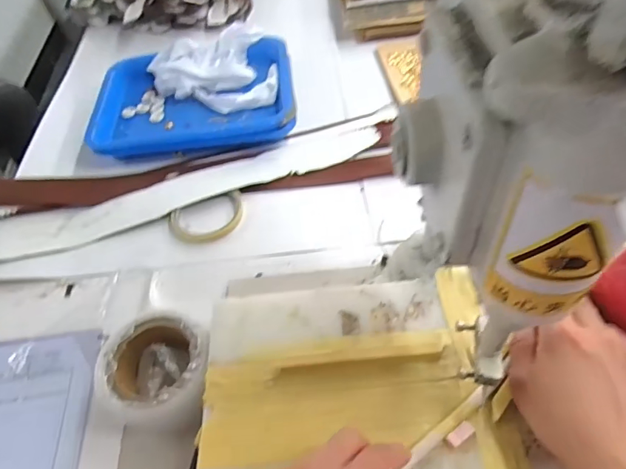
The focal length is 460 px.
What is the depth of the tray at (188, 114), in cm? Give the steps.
Edge pixels: (88, 121), (294, 91)
True size ≈ 30.5 cm
Apparent size = √((294 − 88)² + (121 − 91)²) = 208 px
Depth = focal length × true size / apparent size = 460 × 30.5 / 208 = 67.5 cm
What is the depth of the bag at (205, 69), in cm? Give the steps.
Edge pixels: (147, 70), (277, 70)
True size ≈ 19.6 cm
Apparent size = 277 − 147 = 130 px
Depth = focal length × true size / apparent size = 460 × 19.6 / 130 = 69.4 cm
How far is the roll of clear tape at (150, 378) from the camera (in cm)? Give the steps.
Edge pixels: (157, 312), (157, 430)
True size ≈ 11.0 cm
Apparent size = 430 − 312 = 118 px
Depth = focal length × true size / apparent size = 460 × 11.0 / 118 = 42.9 cm
